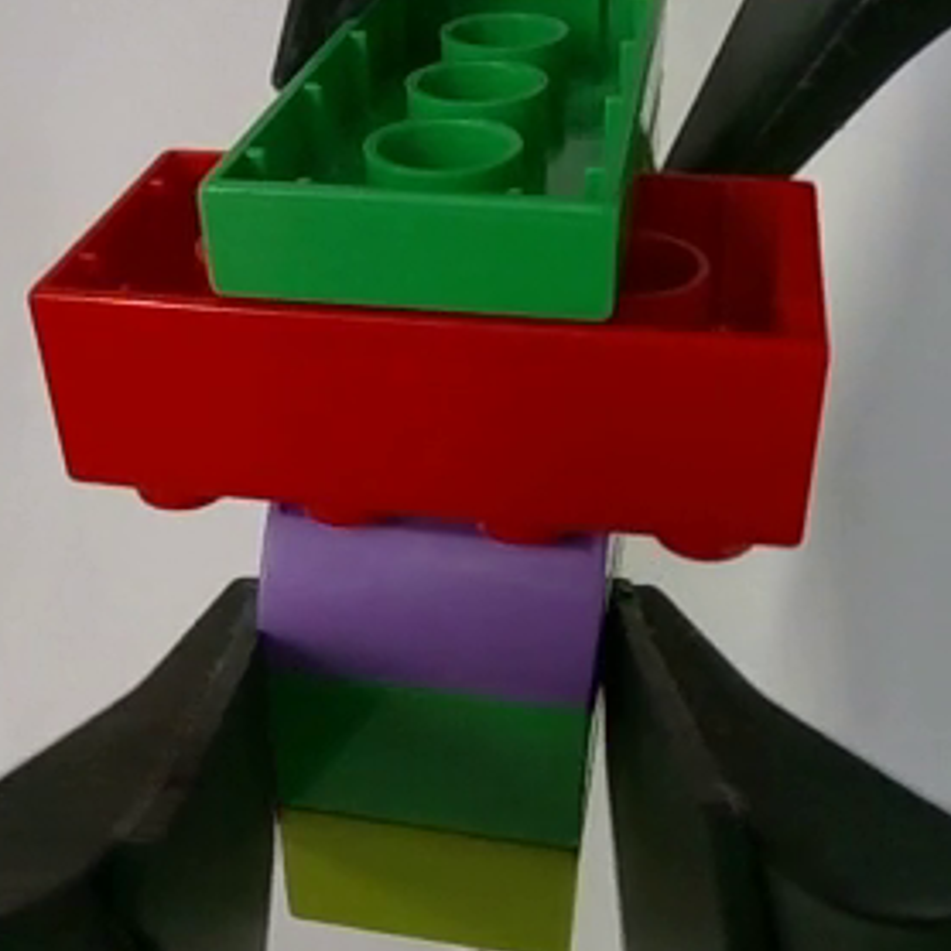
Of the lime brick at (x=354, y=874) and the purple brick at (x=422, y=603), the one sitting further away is the lime brick.
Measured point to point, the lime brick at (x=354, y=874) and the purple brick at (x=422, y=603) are 1.5 in apart.
